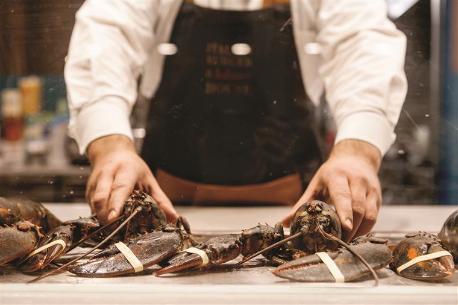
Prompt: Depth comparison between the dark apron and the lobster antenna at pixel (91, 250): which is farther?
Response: dark apron

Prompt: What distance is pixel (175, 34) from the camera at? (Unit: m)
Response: 1.43

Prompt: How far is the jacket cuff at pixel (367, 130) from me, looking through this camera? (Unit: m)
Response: 1.28

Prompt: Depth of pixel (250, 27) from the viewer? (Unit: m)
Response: 1.39

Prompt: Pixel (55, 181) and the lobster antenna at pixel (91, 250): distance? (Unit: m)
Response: 0.38

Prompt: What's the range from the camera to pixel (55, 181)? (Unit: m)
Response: 1.39

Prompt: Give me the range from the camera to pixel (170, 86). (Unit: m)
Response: 1.38

